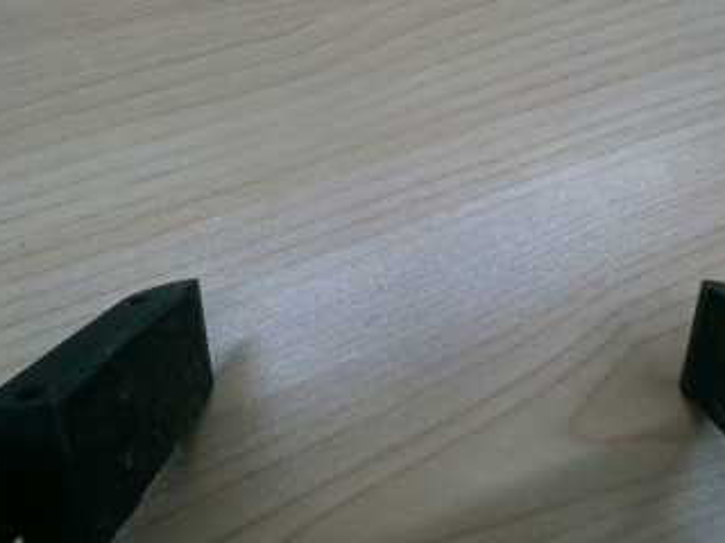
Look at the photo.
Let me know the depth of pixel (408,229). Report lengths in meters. Roughly 0.115 meters.
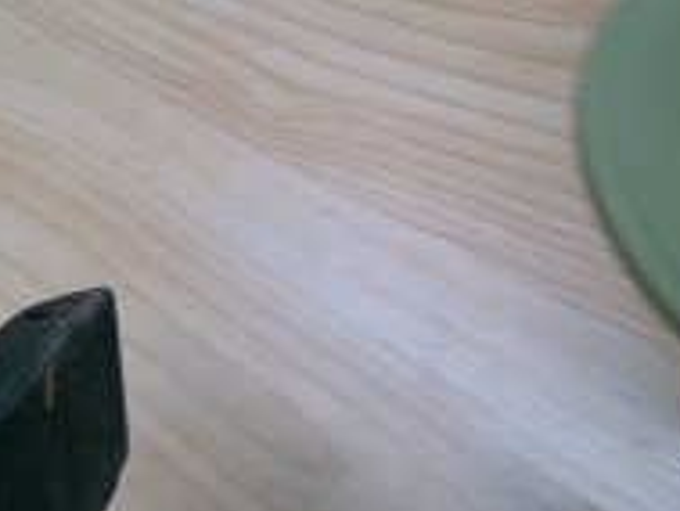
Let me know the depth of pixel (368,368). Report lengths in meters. Roughly 0.134 meters.
